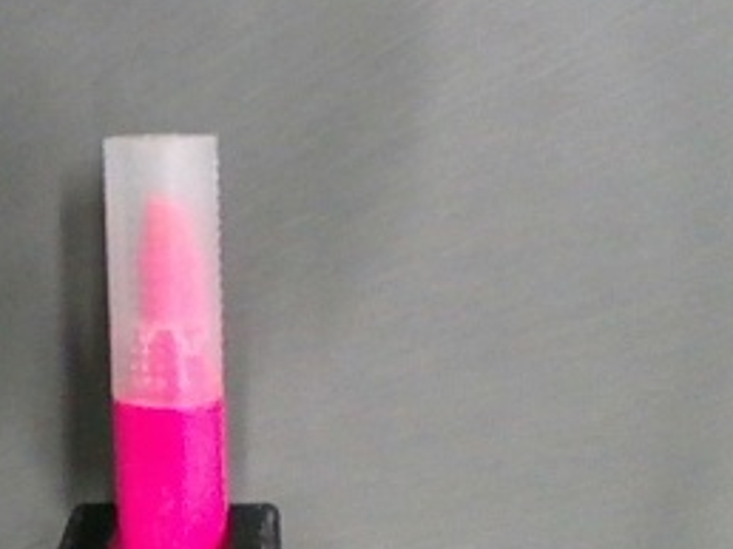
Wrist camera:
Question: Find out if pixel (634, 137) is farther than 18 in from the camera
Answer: no

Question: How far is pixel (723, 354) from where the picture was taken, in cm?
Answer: 19.3 cm

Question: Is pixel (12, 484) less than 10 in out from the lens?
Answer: yes

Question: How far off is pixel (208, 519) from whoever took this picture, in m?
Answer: 0.148 m

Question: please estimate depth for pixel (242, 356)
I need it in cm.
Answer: 17.7 cm

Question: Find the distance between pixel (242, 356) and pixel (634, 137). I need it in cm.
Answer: 7.3 cm

